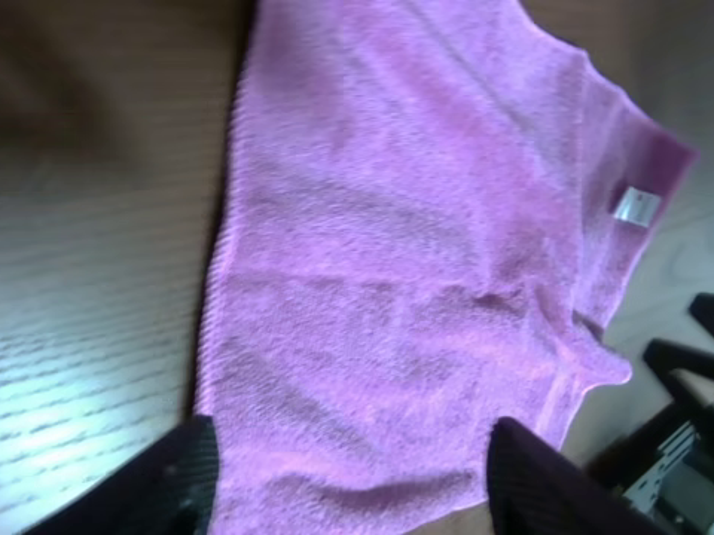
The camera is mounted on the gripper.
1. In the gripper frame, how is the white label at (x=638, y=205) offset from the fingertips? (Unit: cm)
19.7 centimeters right, 3.3 centimeters down, 24.1 centimeters forward
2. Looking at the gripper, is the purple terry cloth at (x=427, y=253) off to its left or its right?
right
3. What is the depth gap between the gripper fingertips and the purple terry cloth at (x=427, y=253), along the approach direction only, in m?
0.128 meters
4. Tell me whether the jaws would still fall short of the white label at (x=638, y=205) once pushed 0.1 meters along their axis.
yep
